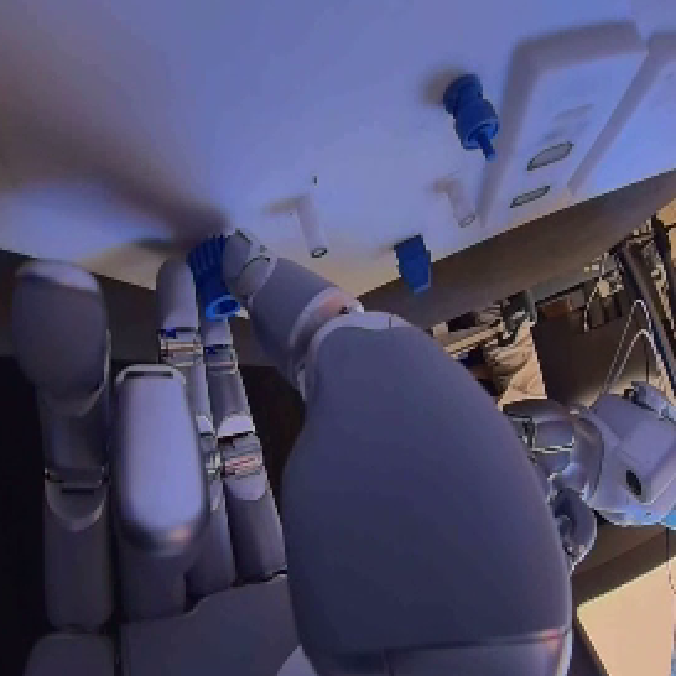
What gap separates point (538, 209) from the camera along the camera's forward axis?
0.667 ft

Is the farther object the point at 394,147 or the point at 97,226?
the point at 394,147

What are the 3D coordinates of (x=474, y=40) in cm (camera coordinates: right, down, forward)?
(4.1, -6.8, 8.0)

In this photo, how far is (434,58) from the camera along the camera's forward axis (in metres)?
0.08

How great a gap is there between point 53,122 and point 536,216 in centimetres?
28.2

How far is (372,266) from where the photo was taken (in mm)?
222

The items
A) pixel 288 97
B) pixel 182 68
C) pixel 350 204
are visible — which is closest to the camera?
pixel 182 68

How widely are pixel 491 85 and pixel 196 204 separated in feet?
0.34

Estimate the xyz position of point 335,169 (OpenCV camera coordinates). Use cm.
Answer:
(0.0, -4.9, 11.8)

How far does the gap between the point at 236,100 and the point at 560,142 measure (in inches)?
5.38

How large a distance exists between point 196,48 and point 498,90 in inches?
3.85

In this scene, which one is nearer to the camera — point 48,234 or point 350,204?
point 48,234

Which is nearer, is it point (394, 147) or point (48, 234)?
point (48, 234)

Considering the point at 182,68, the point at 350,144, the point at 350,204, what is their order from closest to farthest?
the point at 182,68 < the point at 350,144 < the point at 350,204

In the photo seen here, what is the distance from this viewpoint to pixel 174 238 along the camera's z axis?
0.379ft

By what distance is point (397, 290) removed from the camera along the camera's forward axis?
0.991 feet

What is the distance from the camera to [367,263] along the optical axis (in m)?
0.21

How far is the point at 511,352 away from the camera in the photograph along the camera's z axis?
1671 millimetres

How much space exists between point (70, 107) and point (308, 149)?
0.229 feet

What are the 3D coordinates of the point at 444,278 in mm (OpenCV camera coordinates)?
(102, -47, 315)

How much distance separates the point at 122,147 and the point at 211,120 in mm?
24

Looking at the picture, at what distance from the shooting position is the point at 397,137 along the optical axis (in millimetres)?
112

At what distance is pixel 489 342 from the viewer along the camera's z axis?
5.737ft
